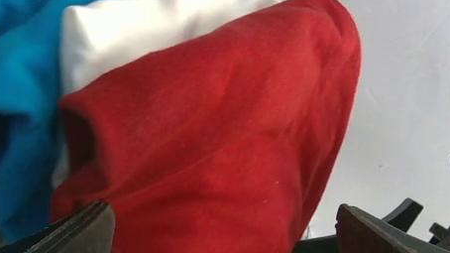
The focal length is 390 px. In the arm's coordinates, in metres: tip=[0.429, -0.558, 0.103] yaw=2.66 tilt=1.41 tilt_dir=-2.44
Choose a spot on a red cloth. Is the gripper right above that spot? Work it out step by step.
Red cloth: at (207, 140)
Where the gripper would land: (167, 211)
Error right in the image: about 0.000 m
Error up in the image: about 0.028 m
Image right, in the arm's axes = (cos(yaw), sin(yaw)) = (cos(2.66), sin(2.66)) = (-0.886, 0.463)
Image up, in the arm's axes = (-sin(yaw), cos(yaw)) = (-0.463, -0.886)
Move = error right * image right + error up * image up = 0.000 * (-0.886, 0.463) + 0.028 * (-0.463, -0.886) = (-0.013, -0.025) m
Goal = tip + move = (0.429, -0.558) + (-0.013, -0.025) = (0.416, -0.583) m
Length of the move = sqrt((-0.013)^2 + (-0.025)^2) = 0.028 m
Lined up (within 0.02 m)? 0.028 >= 0.02, so no
